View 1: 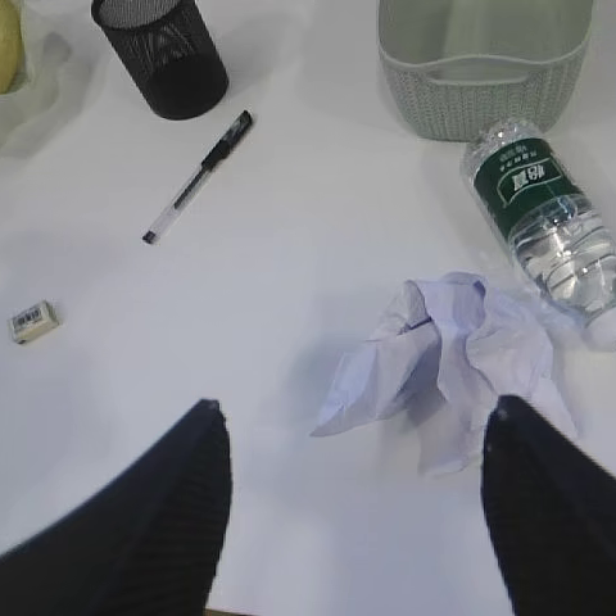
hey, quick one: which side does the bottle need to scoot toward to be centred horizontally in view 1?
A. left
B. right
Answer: A
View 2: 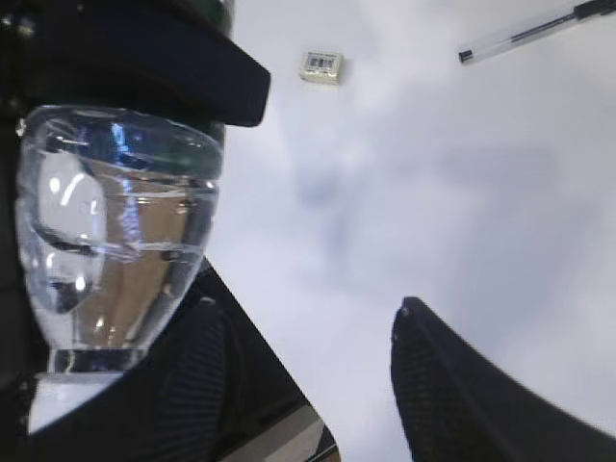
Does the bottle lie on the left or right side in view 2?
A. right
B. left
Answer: B
